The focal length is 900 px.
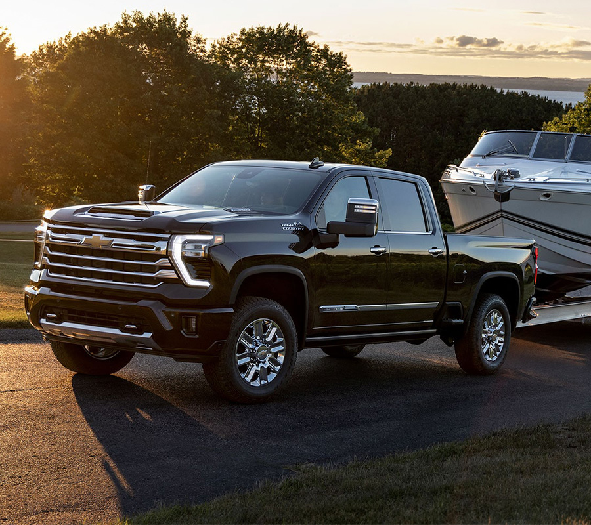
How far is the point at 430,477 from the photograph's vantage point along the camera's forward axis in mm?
5570

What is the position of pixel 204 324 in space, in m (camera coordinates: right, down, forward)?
(-0.73, 0.50, 7.20)

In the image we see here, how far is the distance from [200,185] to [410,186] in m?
2.29

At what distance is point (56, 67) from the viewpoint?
2007 inches

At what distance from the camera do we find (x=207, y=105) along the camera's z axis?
5256cm

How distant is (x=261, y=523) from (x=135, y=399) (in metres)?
3.31

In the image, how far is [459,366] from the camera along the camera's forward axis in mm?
10781

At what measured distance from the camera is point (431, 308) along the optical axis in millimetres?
9500

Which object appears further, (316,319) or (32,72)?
(32,72)

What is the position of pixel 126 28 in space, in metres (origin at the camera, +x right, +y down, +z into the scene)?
(-9.98, -13.81, 53.19)

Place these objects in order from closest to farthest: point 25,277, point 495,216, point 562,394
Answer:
point 562,394
point 495,216
point 25,277

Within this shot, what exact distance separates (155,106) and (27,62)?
51.1 feet

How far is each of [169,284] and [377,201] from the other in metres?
2.71

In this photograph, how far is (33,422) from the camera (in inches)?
264

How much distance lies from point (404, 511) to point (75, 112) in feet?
157

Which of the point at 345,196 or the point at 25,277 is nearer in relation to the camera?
the point at 345,196

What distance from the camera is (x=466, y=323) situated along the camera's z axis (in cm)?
1006

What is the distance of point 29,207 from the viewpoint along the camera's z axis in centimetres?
5644

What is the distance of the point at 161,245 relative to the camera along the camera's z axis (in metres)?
7.21

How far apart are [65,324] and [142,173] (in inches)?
1671

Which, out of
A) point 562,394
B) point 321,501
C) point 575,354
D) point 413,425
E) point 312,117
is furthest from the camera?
point 312,117

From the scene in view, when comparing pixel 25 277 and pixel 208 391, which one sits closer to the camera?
pixel 208 391

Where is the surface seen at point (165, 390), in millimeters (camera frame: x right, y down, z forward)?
(-1183, 1171, 8227)
